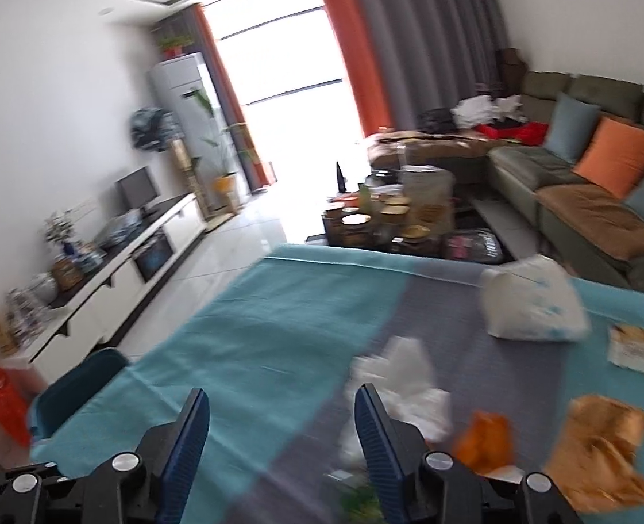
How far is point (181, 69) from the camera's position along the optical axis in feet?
9.438

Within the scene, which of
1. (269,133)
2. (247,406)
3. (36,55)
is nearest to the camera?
(247,406)

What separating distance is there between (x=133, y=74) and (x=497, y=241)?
3.355 meters

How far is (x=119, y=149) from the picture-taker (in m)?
2.452

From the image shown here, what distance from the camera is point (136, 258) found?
202.0 centimetres

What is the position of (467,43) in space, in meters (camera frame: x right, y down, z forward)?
(1.485, -2.184, 2.792)

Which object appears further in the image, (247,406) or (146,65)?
(146,65)

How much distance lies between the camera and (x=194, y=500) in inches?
7.53

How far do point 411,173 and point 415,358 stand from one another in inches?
36.97

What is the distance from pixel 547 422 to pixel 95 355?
592mm

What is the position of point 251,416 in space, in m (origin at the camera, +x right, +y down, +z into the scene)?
(-0.053, 0.119, 0.251)

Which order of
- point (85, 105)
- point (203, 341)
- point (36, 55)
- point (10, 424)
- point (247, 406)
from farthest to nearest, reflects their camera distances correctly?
point (85, 105) → point (36, 55) → point (10, 424) → point (203, 341) → point (247, 406)

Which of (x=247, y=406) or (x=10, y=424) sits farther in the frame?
(x=10, y=424)

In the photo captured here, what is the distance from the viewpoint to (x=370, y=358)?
0.936ft

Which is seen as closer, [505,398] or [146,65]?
[505,398]

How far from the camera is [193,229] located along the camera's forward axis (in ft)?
9.147

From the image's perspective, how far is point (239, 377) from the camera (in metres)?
0.292

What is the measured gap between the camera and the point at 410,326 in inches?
12.05

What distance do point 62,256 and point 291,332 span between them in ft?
6.707

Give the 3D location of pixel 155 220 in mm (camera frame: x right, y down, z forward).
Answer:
(-1196, -333, 2362)

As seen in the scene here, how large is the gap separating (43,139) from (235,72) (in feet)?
7.484

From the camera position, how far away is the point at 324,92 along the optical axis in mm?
3439

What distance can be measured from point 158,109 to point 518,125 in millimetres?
2976
